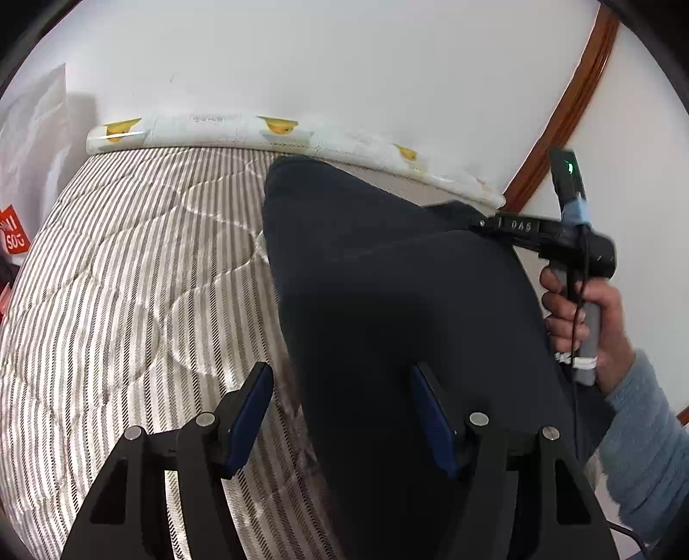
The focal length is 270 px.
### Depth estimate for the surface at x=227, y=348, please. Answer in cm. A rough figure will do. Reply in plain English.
Close to 15 centimetres.

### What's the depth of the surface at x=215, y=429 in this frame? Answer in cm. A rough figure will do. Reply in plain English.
The surface at x=215, y=429 sits about 7 centimetres away.

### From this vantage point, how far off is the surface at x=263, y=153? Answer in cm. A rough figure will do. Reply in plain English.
It's roughly 32 centimetres from the lens.

